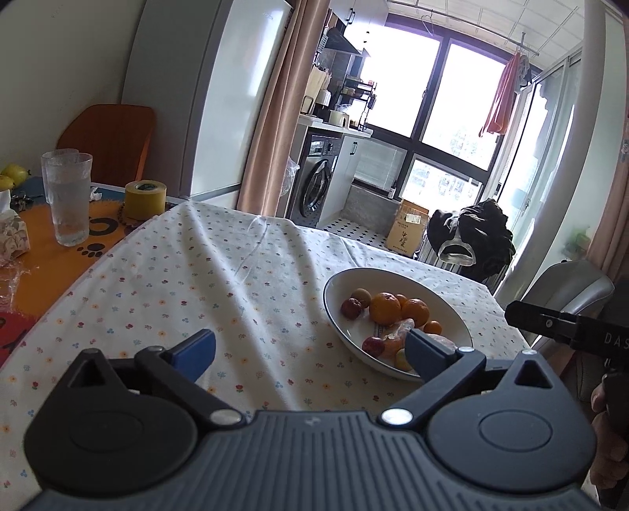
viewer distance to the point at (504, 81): 155.1 cm
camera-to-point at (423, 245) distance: 141.8 cm
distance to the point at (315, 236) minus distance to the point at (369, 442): 51.6 cm
